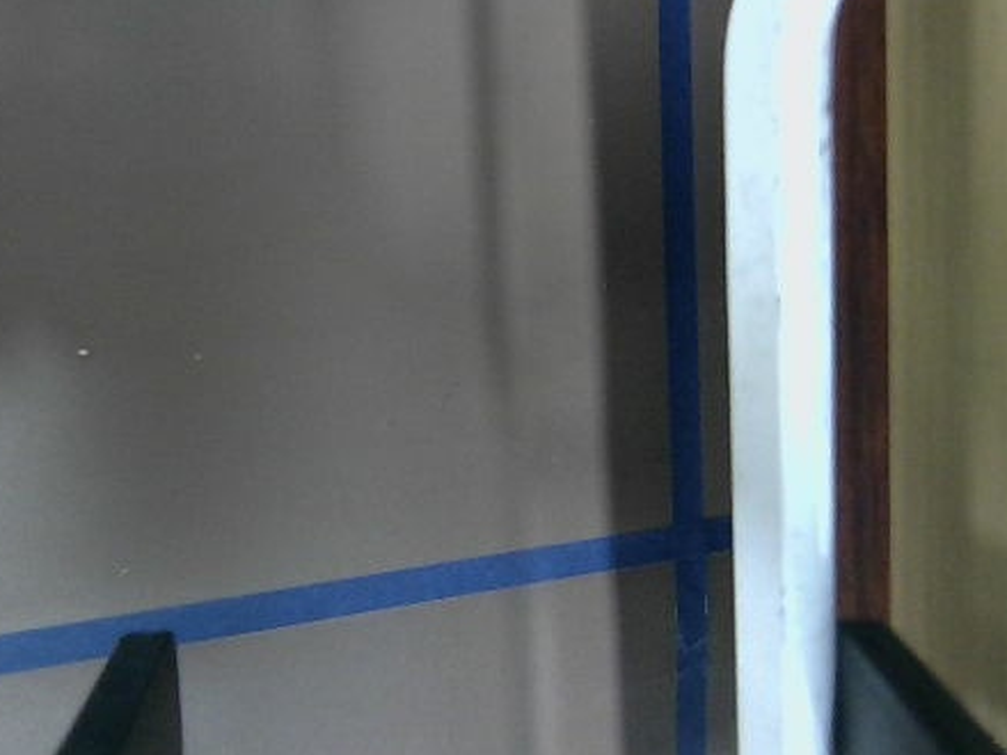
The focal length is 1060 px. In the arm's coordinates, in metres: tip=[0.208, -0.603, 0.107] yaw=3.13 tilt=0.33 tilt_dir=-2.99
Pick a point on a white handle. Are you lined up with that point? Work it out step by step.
White handle: at (783, 14)
Spot straight below the gripper: (317, 471)
Offset right in the image ≈ 0.023 m
Offset up in the image ≈ 0.089 m
Image right, in the arm's axes = (cos(yaw), sin(yaw)) = (cos(3.13), sin(3.13)) = (-1.000, 0.012)
Image up, in the arm's axes = (-sin(yaw), cos(yaw)) = (-0.012, -1.000)
Move = offset right × image right + offset up × image up = 0.023 × (-1.000, 0.012) + 0.089 × (-0.012, -1.000) = (-0.024, -0.089) m
Goal = tip + move = (0.208, -0.603) + (-0.024, -0.089) = (0.184, -0.692) m
Distance to move = √((-0.024)² + (-0.089)²) = 0.092 m
Lined up (within 0.02 m)? 0.092 ≥ 0.02, so no
